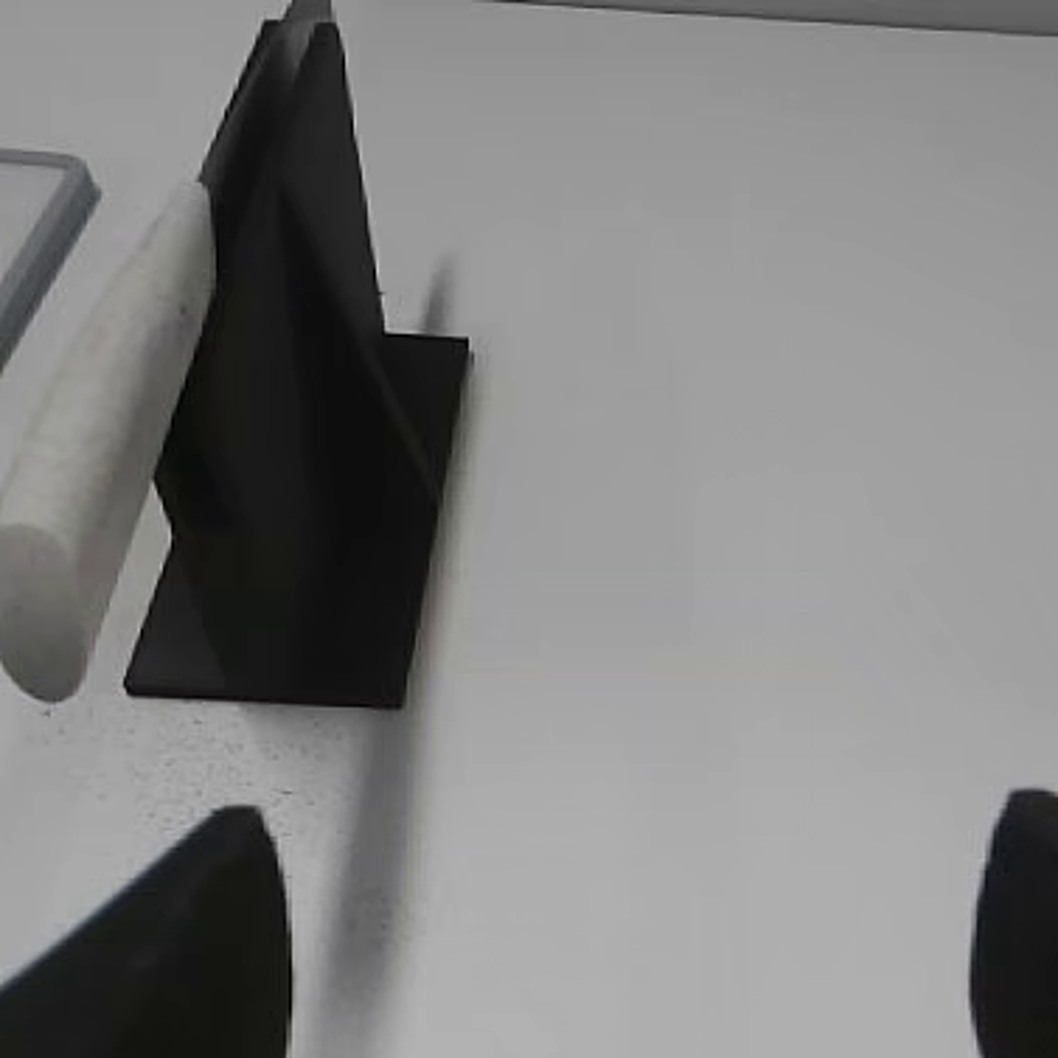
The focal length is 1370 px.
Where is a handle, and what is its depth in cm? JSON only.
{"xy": [74, 492], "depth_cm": 23.7}
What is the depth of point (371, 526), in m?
0.43
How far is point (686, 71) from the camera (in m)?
0.60
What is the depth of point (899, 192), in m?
0.55
